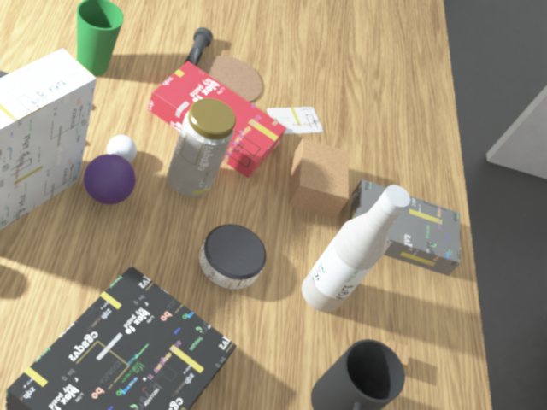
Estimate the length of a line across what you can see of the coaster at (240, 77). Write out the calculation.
Real size ≈ 9.8 cm
Opposite edges: (211, 58), (260, 91)
Size in pixels = sqrt((260 - 211)^2 + (91 - 58)^2) = 59 px
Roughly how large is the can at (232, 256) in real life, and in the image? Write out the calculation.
Real size ≈ 8.2 cm
Opposite edges: (204, 242), (261, 271)
Size in pixels = sqrt((261 - 204)^2 + (271 - 242)^2) = 64 px
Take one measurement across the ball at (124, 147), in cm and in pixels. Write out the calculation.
Real size ≈ 3.8 cm
Opposite edges: (110, 142), (136, 152)
Size in pixels = sqrt((136 - 110)^2 + (152 - 142)^2) = 28 px
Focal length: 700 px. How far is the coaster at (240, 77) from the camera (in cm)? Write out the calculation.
Depth = focal length * real size / size in pixels = 700 * 9.8 / 59 = 116.3 cm
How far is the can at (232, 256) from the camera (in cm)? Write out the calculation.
Depth = focal length * real size / size in pixels = 700 * 8.2 / 64 = 89.7 cm
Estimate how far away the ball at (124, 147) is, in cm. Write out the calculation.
Depth = focal length * real size / size in pixels = 700 * 3.8 / 28 = 95.0 cm
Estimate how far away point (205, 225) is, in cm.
96.7
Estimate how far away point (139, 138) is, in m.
1.017
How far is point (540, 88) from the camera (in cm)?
278.8
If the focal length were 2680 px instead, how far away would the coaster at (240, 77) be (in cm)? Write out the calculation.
Depth = focal length * real size / size in pixels = 2680 * 9.8 / 59 = 445.2 cm
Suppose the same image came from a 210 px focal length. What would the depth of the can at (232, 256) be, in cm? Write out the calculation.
Depth = focal length * real size / size in pixels = 210 * 8.2 / 64 = 26.9 cm
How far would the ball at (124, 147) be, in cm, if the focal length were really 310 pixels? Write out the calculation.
Depth = focal length * real size / size in pixels = 310 * 3.8 / 28 = 42.1 cm
